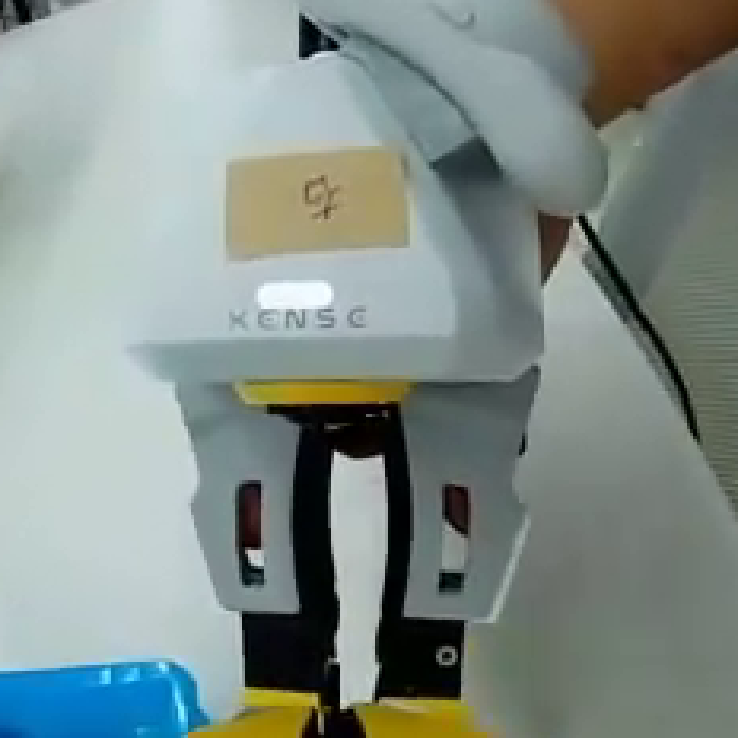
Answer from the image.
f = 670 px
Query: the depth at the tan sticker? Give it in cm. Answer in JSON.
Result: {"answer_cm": 9}
